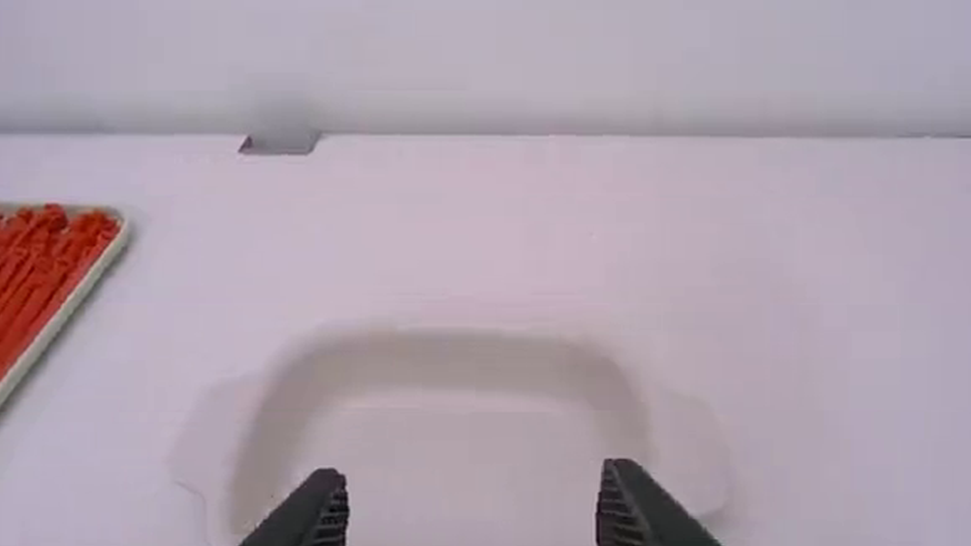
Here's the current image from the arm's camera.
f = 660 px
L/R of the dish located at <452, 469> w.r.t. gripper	left
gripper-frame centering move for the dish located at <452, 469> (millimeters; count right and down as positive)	[-10, 159]
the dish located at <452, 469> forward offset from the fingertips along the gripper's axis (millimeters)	172
